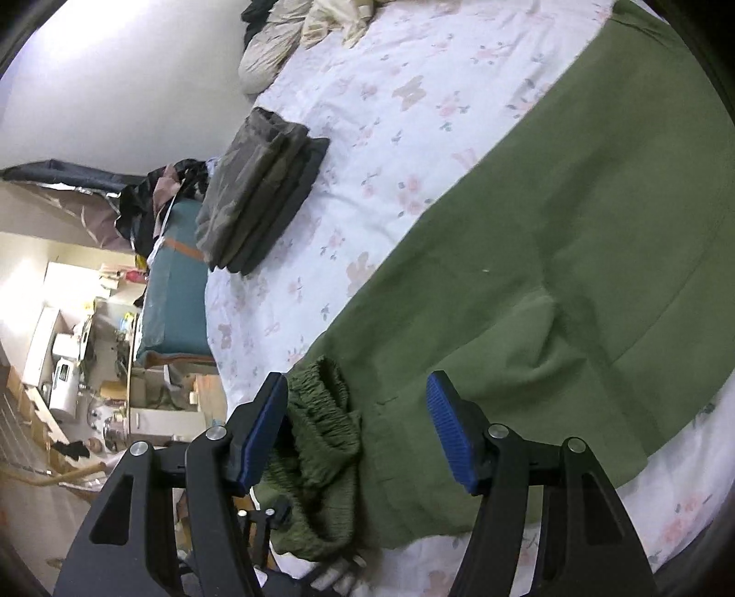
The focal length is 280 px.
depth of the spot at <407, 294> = 234 millimetres
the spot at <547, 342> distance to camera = 134 millimetres
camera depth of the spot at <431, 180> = 245 millimetres
